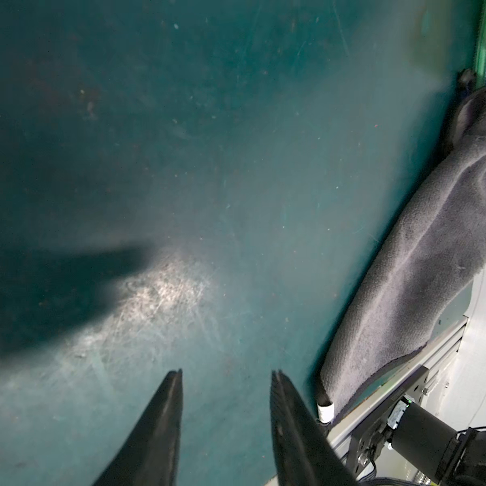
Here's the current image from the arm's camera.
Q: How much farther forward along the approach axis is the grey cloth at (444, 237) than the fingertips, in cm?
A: About 17 cm along the axis.
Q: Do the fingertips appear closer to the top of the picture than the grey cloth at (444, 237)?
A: No.
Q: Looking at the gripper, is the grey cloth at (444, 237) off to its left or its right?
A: It's right for the grey cloth at (444, 237).
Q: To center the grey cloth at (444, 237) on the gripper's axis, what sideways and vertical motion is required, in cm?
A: Move the gripper 21 cm right and 3 cm down.
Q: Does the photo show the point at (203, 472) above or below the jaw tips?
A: In the photo, the point at (203, 472) is below the jaw tips.
